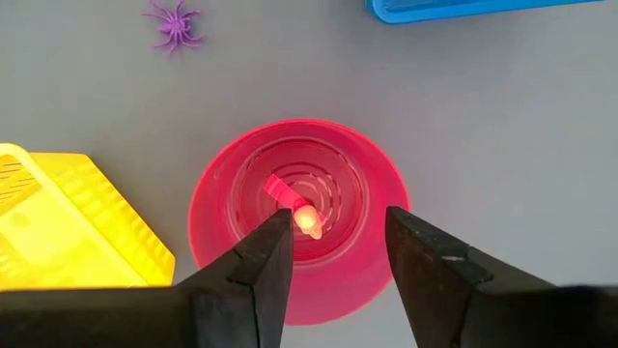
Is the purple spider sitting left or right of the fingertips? Left.
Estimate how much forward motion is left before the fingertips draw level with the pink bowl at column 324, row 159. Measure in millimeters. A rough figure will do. 95 mm.
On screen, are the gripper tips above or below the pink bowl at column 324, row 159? Below.
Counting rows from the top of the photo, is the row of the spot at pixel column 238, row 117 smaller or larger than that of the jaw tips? Smaller.
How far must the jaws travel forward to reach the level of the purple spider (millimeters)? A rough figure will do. 98 mm.
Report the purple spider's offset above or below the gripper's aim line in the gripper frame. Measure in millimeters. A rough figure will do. 70 mm up.
